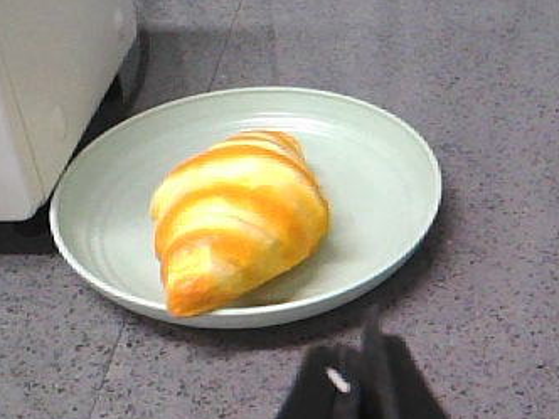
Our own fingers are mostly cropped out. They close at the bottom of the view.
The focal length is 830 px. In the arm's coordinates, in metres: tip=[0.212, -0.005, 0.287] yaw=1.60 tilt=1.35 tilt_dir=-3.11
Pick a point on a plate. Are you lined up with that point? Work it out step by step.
Plate: at (374, 165)
Going straight down, the gripper lands: below the picture
Error right in the picture ≈ 0.005 m
Error up in the picture ≈ 0.309 m
Picture right, in the arm's axes = (cos(yaw), sin(yaw)) = (cos(1.60), sin(1.60)) = (-0.029, 1.000)
Picture up, in the arm's axes = (-sin(yaw), cos(yaw)) = (-1.000, -0.029)
Move = error right × picture right + error up × picture up = 0.005 × (-0.029, 1.000) + 0.309 × (-1.000, -0.029) = (-0.309, -0.004) m
New position = tip + move = (0.212, -0.005) + (-0.309, -0.004) = (-0.097, -0.009) m
Length of the move = √((-0.309)² + (-0.004)²) = 0.309 m
Lined up (within 0.02 m)? 0.309 ≥ 0.02, so no
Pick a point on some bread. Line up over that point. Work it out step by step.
Bread: at (239, 214)
Going straight down, the gripper lands: below the picture
Error right in the picture ≈ -0.054 m
Error up in the picture ≈ 0.209 m
Picture right, in the arm's axes = (cos(yaw), sin(yaw)) = (cos(1.60), sin(1.60)) = (-0.029, 1.000)
Picture up, in the arm's axes = (-sin(yaw), cos(yaw)) = (-1.000, -0.029)
Move = error right × picture right + error up × picture up = -0.054 × (-0.029, 1.000) + 0.209 × (-1.000, -0.029) = (-0.207, -0.060) m
New position = tip + move = (0.212, -0.005) + (-0.207, -0.060) = (0.005, -0.065) m
Length of the move = √((-0.207)² + (-0.060)²) = 0.216 m
Already lined up (within 0.02 m)? 0.216 ≥ 0.02, so no
